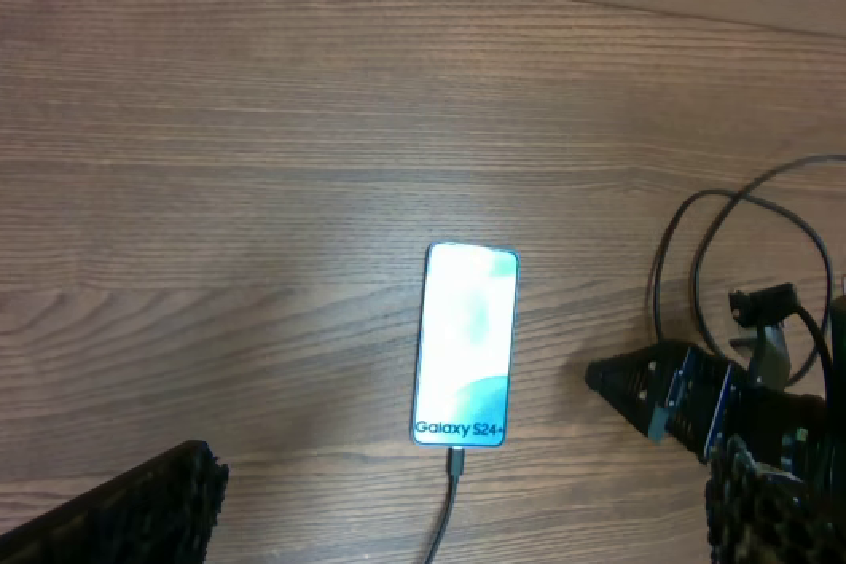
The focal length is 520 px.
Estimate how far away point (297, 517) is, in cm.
37.7
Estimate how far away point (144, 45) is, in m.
0.371
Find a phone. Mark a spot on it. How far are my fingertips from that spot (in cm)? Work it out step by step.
Where the fingertips would meet: at (466, 470), depth ≈ 9.5 cm
Phone: at (472, 278), depth ≈ 41.7 cm
Forward = object depth - fingertip depth = 41.7 - 9.5 = 32.2 cm
Right of the fingertips ≈ 0.2 cm
Down from the fingertips ≈ -4.1 cm
Straight-line distance = √(forward² + right² + down²) = √(32.2² + 0.2² + (-4.1)²) = 32.5 cm
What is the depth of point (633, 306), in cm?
46.5
